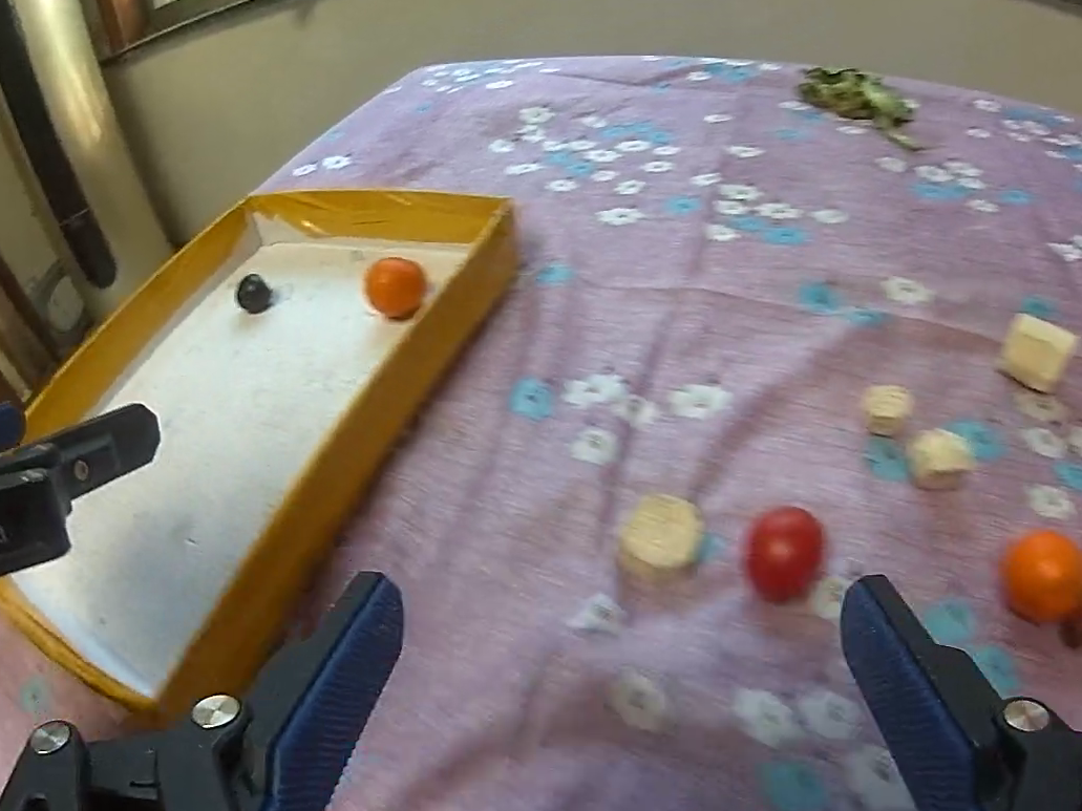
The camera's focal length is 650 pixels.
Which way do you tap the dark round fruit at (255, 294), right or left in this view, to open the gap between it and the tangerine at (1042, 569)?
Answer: left
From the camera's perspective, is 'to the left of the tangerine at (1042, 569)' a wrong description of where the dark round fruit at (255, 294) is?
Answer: no
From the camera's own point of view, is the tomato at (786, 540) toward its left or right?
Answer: right
